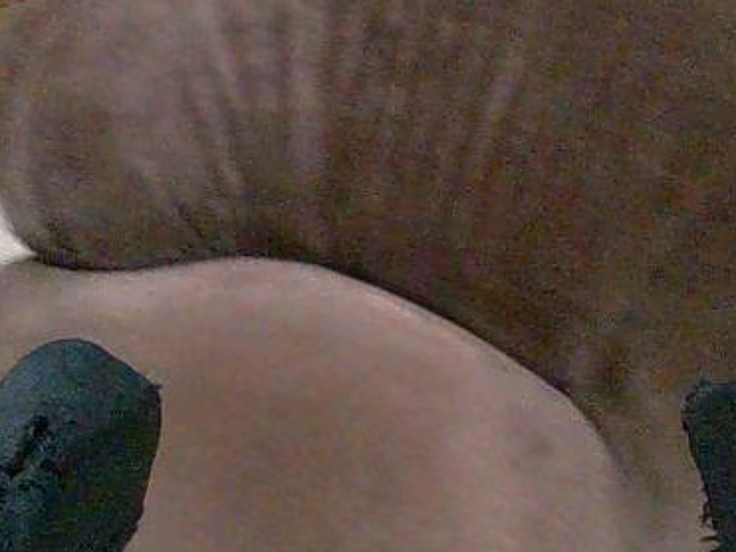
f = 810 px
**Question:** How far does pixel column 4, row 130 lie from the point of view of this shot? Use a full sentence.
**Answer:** The camera is separated from pixel column 4, row 130 by 703 millimetres.

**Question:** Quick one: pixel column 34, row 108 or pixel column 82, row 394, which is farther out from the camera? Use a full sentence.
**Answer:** Of pixel column 82, row 394 and pixel column 34, row 108, the one sitting further away is pixel column 34, row 108.

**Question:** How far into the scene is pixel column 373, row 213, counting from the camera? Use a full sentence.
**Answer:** From the viewpoint of this photo, pixel column 373, row 213 is 743 millimetres away.

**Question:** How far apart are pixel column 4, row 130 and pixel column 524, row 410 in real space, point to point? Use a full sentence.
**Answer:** The actual distance between pixel column 4, row 130 and pixel column 524, row 410 is close to 500 millimetres.

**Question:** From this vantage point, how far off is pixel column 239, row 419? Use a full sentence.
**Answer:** Along the camera's viewing axis, pixel column 239, row 419 is 573 millimetres out.

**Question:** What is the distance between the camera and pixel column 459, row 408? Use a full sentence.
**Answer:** The range from the camera to pixel column 459, row 408 is 624 millimetres.

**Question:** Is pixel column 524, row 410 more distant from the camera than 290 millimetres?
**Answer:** Yes.

